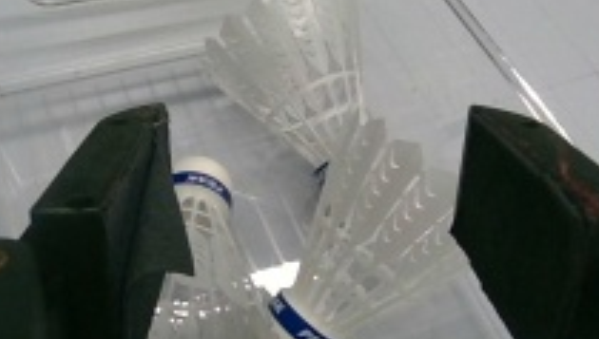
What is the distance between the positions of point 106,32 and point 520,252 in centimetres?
22.6

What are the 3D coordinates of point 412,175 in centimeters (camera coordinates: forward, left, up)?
(16.0, -2.9, -0.2)

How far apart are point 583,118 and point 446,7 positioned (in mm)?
123

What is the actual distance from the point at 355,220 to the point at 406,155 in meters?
0.024

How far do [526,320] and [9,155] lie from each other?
0.199 m

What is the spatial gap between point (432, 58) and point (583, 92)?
72mm

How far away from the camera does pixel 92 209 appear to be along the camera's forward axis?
0.078m

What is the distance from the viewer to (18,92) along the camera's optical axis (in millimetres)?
246

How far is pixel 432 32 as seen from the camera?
300 mm

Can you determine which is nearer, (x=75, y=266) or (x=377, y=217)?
(x=75, y=266)

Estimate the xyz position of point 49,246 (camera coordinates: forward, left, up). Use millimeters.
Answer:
(78, 32, -10)

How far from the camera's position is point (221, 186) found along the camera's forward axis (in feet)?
0.655

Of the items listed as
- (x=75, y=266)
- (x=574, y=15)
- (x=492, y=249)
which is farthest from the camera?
(x=574, y=15)

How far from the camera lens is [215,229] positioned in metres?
0.191

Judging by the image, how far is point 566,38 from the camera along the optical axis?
31.1cm

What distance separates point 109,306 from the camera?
81 mm

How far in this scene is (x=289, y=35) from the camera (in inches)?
8.16

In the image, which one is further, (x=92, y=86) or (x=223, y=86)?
(x=92, y=86)

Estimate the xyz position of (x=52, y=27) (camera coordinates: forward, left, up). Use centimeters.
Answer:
(26.9, 10.7, 6.2)

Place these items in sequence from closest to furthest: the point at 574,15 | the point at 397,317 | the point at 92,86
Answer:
the point at 397,317 < the point at 92,86 < the point at 574,15

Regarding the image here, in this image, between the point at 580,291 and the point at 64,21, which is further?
the point at 64,21

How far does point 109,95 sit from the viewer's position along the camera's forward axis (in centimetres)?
25.1

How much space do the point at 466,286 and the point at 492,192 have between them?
0.437ft
